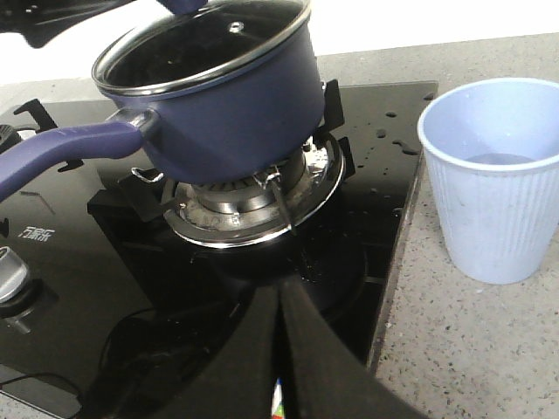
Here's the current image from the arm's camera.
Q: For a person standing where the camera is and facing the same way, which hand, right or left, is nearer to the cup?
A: right
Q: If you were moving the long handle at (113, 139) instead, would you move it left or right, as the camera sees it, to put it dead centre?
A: right
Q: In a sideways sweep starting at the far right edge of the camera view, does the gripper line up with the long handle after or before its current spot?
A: after
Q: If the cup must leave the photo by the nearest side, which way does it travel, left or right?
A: right
